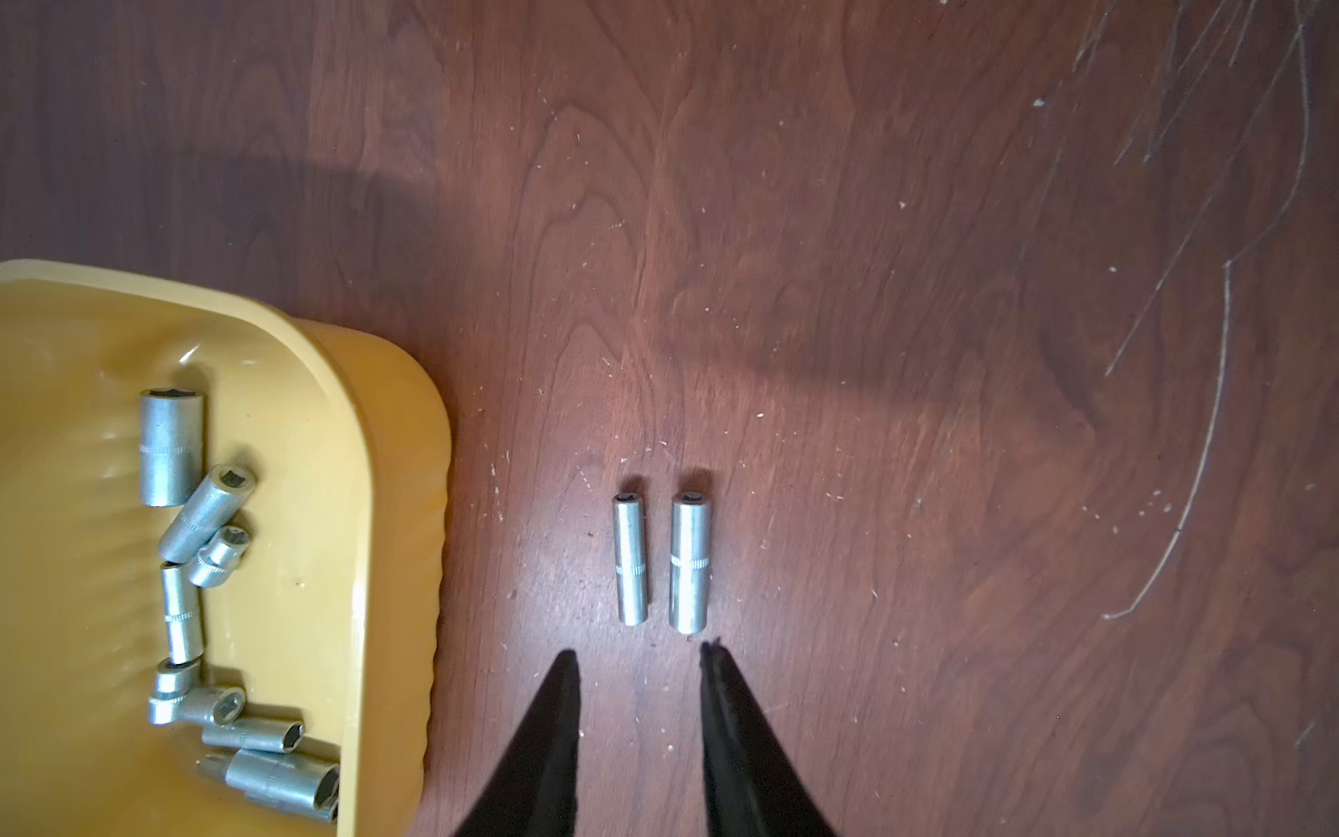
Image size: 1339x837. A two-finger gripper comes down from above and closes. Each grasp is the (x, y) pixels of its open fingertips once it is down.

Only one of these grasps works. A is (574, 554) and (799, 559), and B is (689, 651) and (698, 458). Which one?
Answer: B

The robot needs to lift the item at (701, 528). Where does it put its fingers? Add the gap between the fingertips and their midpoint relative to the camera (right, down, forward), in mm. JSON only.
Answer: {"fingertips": [[692, 459], [693, 649]], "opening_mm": 72, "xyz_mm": [16, 52, 181]}

